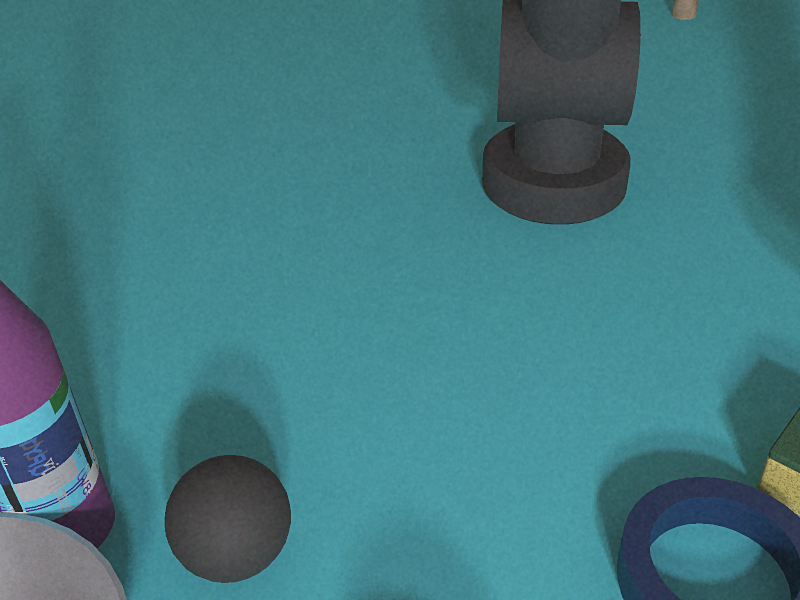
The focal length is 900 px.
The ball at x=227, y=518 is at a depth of 0.453 meters.
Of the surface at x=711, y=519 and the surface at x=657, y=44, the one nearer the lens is the surface at x=711, y=519.
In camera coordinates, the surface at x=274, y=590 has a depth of 0.488 meters.
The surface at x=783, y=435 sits 0.512 meters from the camera.
